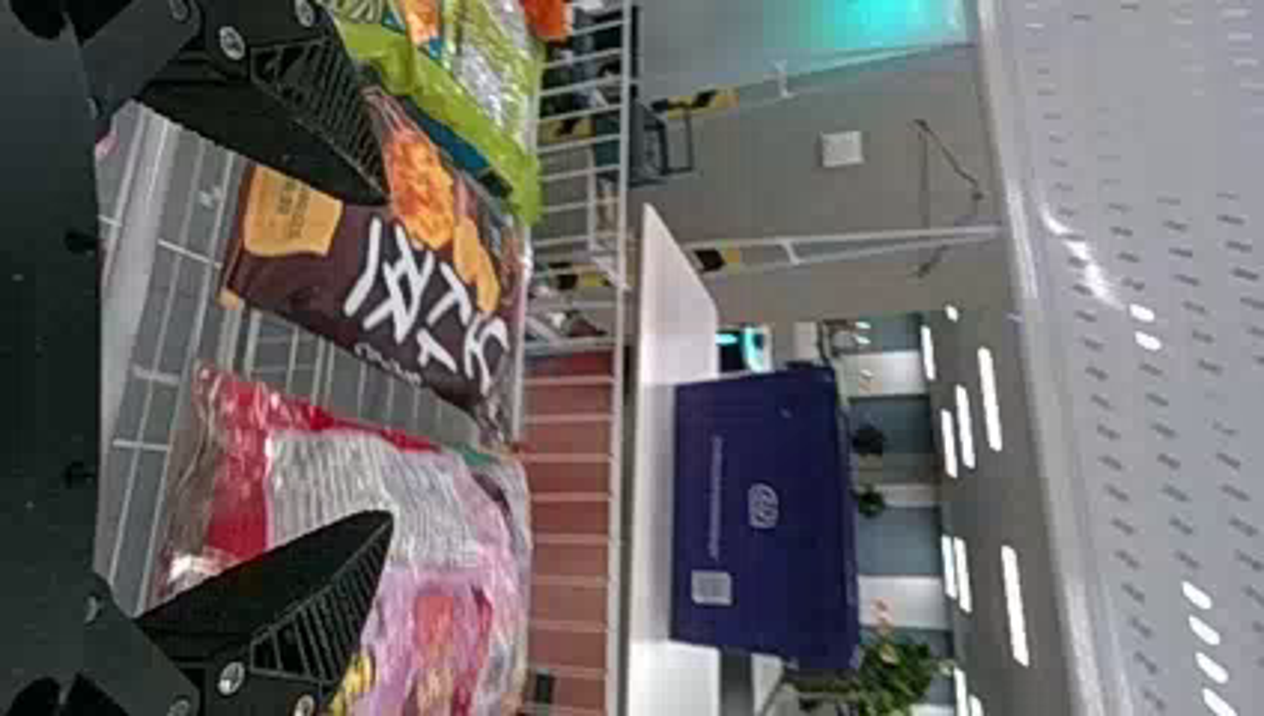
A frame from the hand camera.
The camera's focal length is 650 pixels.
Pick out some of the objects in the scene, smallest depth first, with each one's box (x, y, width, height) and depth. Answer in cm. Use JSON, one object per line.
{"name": "brown snack bag", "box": [221, 90, 304, 349], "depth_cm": 35.5}
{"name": "green snack bag", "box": [325, 0, 218, 224], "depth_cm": 39.3}
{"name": "dark blue box", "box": [671, 367, 188, 301], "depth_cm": 118.2}

